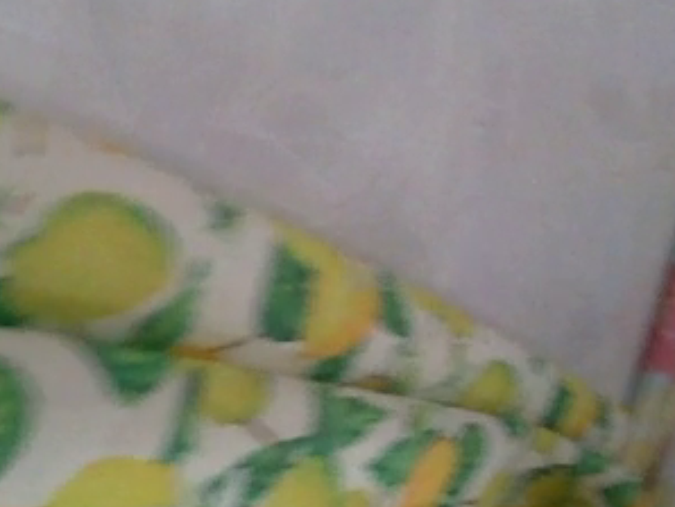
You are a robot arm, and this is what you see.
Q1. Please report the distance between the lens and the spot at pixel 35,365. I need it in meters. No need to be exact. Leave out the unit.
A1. 0.11

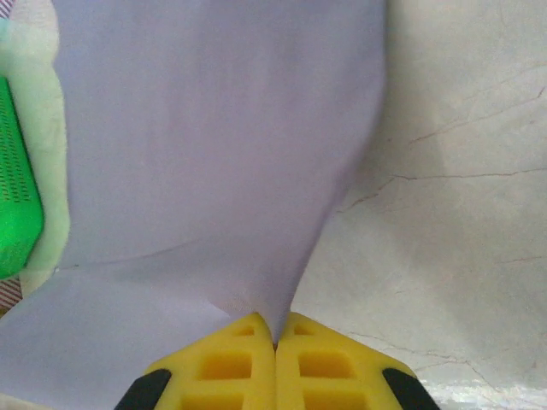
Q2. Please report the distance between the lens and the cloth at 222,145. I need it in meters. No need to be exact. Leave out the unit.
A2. 0.23

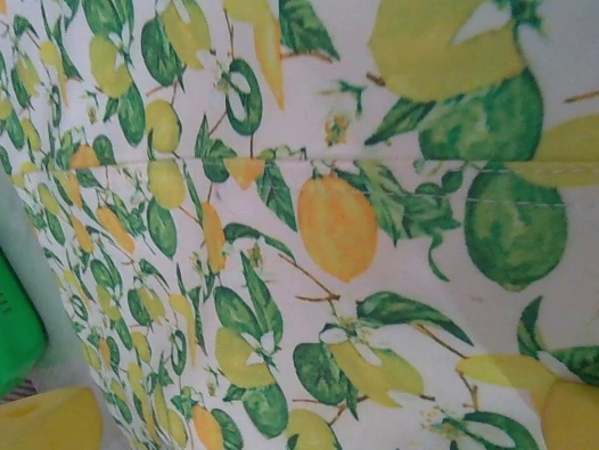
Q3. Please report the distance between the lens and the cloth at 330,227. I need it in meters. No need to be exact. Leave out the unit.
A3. 0.11

